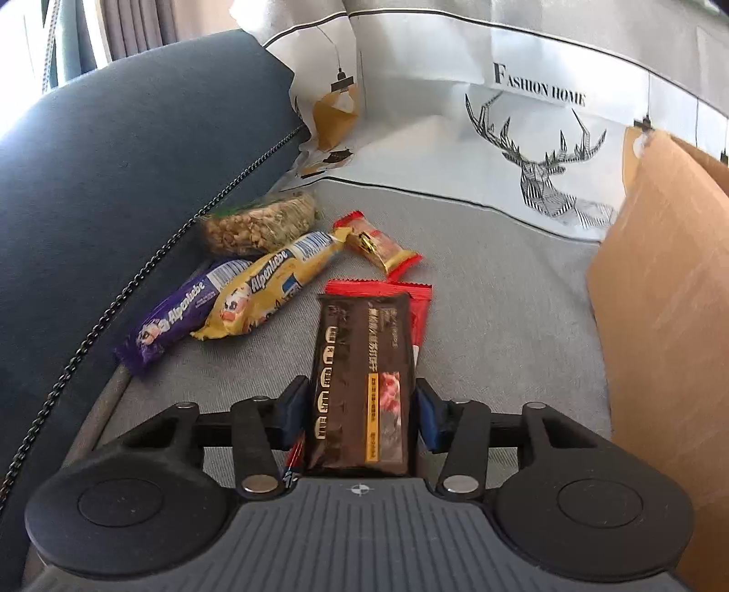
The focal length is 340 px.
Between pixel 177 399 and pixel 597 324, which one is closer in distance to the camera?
pixel 177 399

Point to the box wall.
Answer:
(665, 296)

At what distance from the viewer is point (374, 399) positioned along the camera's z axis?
11.4 cm

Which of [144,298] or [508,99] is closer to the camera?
[144,298]

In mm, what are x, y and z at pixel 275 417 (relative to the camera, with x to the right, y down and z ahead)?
(-25, 32, 93)

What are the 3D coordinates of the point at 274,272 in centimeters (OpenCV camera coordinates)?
(-5.1, -2.0, 19.7)

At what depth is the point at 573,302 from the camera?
0.678 ft

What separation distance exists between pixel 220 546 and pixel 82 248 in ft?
0.581

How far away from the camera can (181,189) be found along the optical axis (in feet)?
0.682

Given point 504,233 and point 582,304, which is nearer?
point 582,304

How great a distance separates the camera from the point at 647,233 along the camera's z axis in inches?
5.50

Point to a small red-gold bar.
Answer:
(378, 246)

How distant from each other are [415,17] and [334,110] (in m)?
0.159

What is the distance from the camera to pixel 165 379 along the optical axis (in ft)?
0.580

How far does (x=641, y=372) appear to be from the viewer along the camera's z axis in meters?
0.131

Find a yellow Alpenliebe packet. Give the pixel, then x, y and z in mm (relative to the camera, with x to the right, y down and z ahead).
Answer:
(269,287), at (-53, -11, 194)

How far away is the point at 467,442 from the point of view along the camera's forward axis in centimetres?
7.2

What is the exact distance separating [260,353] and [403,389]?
0.101 metres

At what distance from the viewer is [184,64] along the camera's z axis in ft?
0.629

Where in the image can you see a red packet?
[417, 310]

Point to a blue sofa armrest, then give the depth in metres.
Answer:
(114, 150), 0.145 metres

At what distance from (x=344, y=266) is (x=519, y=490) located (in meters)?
0.194

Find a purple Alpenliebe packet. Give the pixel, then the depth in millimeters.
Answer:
[178, 319], 181 millimeters
